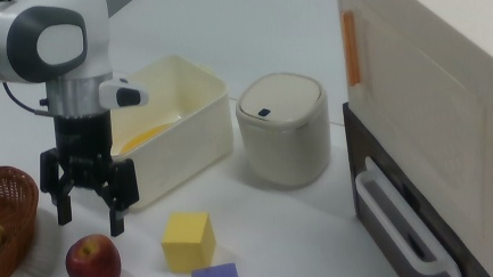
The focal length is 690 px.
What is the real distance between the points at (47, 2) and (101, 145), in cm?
20.3
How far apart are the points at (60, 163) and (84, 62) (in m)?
0.16
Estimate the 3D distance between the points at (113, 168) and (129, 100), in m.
0.09
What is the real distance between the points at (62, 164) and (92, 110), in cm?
11.1
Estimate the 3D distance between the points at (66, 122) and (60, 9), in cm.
15.4
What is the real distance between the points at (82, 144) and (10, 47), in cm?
17.6
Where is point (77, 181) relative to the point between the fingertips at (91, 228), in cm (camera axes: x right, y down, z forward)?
-1.6, -6.7, -2.0
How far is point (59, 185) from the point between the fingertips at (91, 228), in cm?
7.4
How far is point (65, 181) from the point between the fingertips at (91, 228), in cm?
7.6
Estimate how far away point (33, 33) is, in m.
0.77
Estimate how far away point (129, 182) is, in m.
0.89
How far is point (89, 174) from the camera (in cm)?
90.1
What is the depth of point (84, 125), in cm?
87.9
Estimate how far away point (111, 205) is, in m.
0.90
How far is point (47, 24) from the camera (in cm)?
78.2
